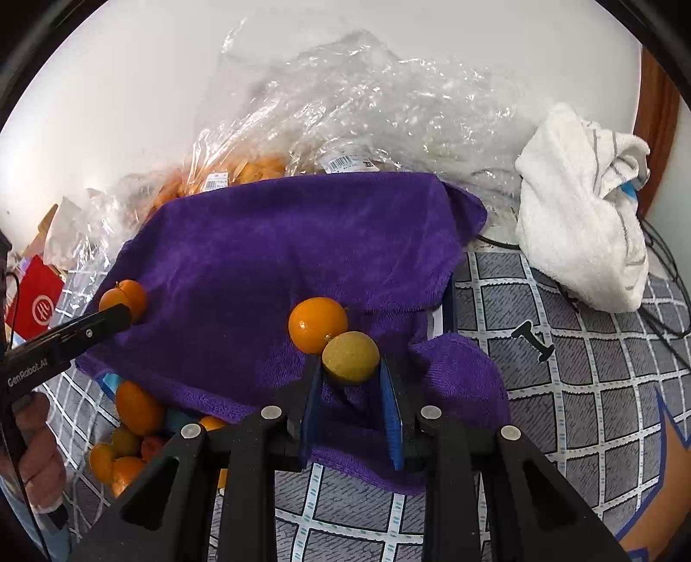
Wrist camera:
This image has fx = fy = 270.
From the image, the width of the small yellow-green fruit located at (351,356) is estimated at 24 mm.
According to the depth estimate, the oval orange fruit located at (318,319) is 137 mm from the camera.
